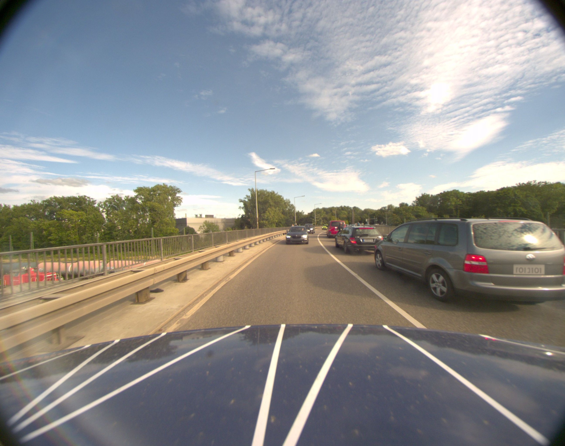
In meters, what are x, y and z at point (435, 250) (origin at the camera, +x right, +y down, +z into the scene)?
(3.05, 0.50, 3.98)

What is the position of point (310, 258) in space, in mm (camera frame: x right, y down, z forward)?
(1289, 1605, 9592)

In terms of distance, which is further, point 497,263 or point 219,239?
point 219,239

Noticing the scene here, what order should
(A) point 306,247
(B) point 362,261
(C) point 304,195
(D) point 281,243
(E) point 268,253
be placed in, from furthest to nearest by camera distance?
(C) point 304,195
(D) point 281,243
(A) point 306,247
(E) point 268,253
(B) point 362,261

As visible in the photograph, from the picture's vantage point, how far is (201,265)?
5520 millimetres

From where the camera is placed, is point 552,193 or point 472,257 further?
point 552,193

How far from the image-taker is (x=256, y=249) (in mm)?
12614

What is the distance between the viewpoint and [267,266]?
7.78m

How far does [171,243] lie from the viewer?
29.7 feet

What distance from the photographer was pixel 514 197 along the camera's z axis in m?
76.2

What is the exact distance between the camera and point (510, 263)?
3044 millimetres

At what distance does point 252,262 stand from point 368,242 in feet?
17.8

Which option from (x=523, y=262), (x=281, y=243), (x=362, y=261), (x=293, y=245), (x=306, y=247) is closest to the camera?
(x=523, y=262)

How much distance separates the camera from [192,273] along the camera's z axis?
16.5 ft

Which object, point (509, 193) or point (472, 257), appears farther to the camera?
point (509, 193)

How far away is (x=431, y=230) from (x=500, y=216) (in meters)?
107

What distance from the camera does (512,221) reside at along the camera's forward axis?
251 ft

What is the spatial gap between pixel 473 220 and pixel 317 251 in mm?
89559

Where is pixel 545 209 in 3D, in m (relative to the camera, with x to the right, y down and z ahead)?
(105.47, -6.19, 79.78)

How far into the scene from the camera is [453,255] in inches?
142

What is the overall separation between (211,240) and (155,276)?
8.94m

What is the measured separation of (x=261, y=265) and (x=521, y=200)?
383 feet

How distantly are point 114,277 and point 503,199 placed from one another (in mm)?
116413
